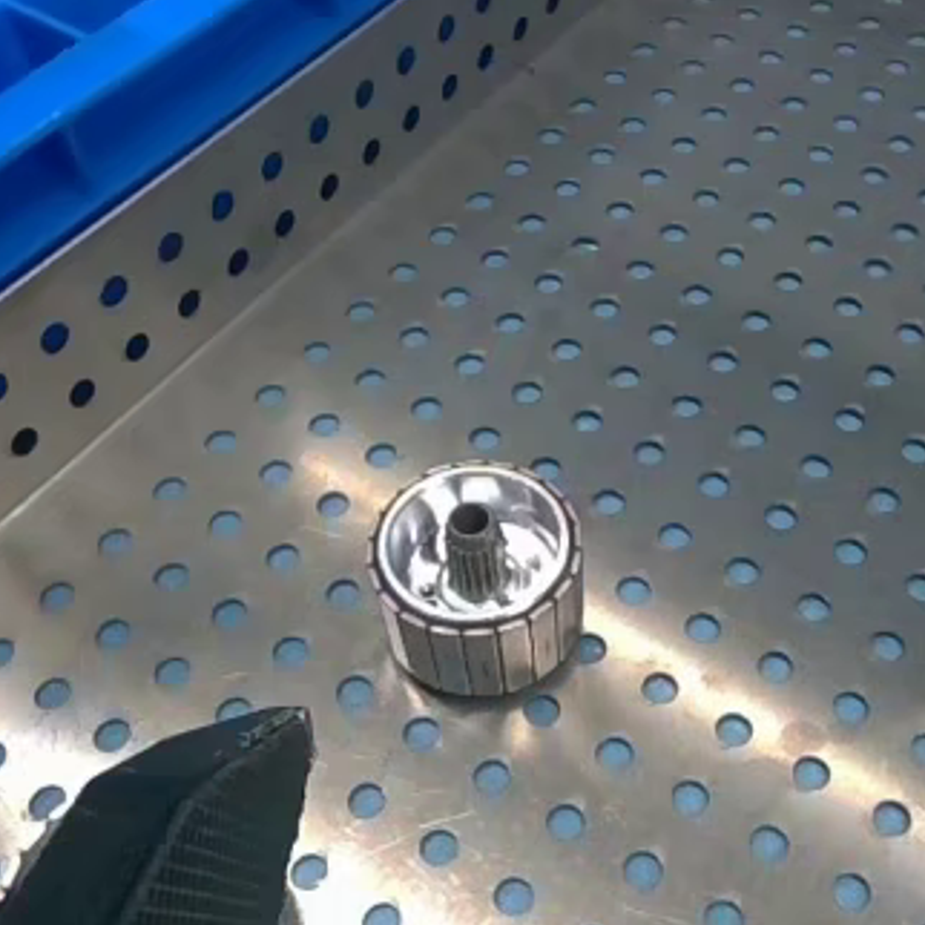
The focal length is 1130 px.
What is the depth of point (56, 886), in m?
0.068
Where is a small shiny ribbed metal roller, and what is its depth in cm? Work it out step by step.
Pixel: (475, 550)
Edge pixels: (475, 463), (475, 693)
Size in the image = 693 - 463 = 230 px
True size ≈ 4.7 cm
Depth = focal length * true size / size in the image = 1130 * 4.7 / 230 = 23.1 cm
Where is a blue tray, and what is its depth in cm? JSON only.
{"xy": [58, 61], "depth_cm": 23.4}
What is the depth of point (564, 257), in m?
0.311
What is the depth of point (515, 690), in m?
0.240
